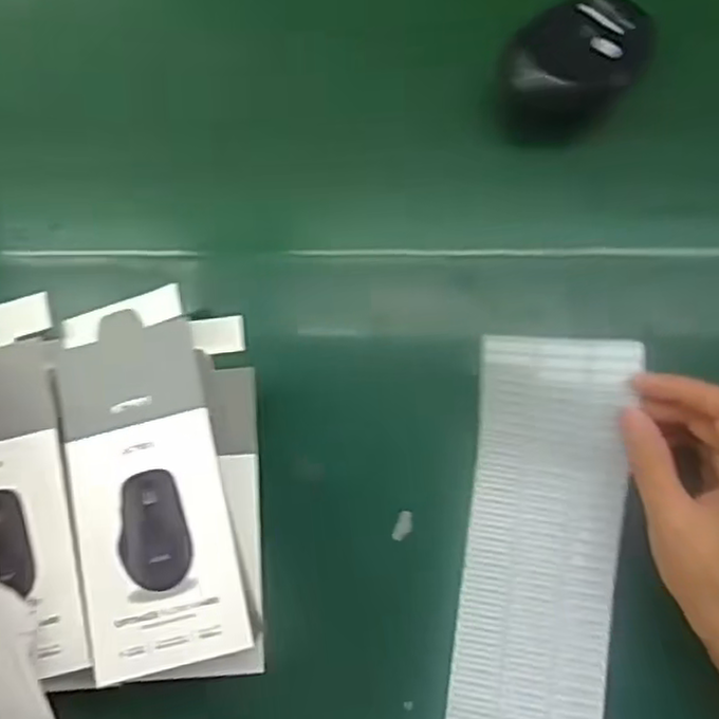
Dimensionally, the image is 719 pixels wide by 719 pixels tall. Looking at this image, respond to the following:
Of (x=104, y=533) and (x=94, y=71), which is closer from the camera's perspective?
(x=104, y=533)

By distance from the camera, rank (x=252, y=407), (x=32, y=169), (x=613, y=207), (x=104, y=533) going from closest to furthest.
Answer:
(x=104, y=533) < (x=252, y=407) < (x=613, y=207) < (x=32, y=169)

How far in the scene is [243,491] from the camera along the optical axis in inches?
14.64

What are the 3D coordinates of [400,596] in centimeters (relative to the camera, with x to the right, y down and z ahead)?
(2.3, 13.5, 41.0)

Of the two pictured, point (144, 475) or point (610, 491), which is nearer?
point (144, 475)

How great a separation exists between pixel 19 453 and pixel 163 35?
65.2 cm

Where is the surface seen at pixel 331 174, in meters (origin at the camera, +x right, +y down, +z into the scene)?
(-0.035, -0.231, 0.903)

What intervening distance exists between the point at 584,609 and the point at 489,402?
124mm

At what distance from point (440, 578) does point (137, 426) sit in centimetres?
18.6

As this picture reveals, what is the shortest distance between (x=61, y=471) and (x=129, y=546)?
0.160ft

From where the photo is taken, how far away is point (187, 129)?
34.45 inches

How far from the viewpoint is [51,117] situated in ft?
2.677

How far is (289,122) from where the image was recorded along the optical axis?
34.91 inches

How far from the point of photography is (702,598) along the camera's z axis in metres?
0.346

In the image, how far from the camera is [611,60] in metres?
0.411

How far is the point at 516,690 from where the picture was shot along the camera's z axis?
386 millimetres

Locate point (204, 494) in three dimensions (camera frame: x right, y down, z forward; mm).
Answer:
(-71, 62, 329)

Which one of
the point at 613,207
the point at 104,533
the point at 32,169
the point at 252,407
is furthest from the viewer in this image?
the point at 32,169

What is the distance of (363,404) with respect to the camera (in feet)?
1.379

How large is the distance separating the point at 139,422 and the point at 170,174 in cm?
62.1

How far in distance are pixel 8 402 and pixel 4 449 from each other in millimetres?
23

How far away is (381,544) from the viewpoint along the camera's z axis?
0.416 metres

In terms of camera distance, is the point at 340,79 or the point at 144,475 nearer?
the point at 144,475
